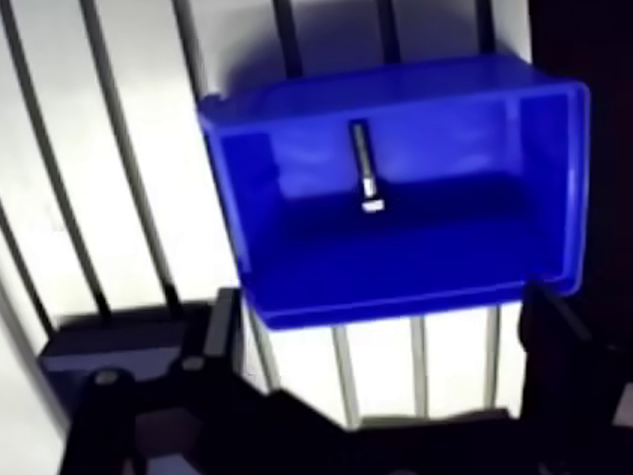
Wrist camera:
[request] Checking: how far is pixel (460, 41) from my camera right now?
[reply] I'd say 27.6 cm.
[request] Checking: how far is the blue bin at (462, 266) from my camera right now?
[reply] I'd say 27.9 cm.
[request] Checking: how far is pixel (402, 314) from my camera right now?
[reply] I'd say 26.7 cm.
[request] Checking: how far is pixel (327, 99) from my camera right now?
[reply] I'd say 23.8 cm.
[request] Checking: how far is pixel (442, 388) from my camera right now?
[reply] I'd say 38.6 cm.
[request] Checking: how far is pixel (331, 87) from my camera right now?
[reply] I'd say 25.7 cm.
